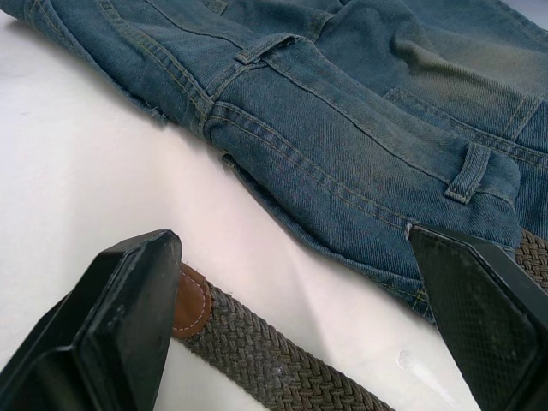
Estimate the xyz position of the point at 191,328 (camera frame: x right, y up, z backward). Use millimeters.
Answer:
(-37, -55, -144)

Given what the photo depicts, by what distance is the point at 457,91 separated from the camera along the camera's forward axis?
0.764 feet

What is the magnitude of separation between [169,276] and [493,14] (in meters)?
0.399

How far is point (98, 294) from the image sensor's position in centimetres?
6.2

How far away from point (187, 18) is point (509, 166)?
246 millimetres

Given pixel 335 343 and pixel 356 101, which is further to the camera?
pixel 356 101

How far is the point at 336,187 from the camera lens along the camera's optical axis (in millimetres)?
180

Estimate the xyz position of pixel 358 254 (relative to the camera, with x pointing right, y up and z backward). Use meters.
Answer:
(0.042, -0.026, -0.169)

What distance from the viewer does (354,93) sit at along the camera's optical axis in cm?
21.5

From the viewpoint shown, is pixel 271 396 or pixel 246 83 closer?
pixel 271 396

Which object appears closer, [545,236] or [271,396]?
[271,396]

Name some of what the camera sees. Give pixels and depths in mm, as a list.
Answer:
- strap [282, 367]: 138 mm

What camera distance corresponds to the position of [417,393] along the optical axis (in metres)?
0.139

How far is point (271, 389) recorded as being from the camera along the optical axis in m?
0.135

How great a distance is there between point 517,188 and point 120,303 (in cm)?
21.1

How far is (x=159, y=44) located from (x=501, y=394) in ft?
0.785

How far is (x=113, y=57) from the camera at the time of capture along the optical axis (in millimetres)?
218

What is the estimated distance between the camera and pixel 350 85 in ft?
0.716
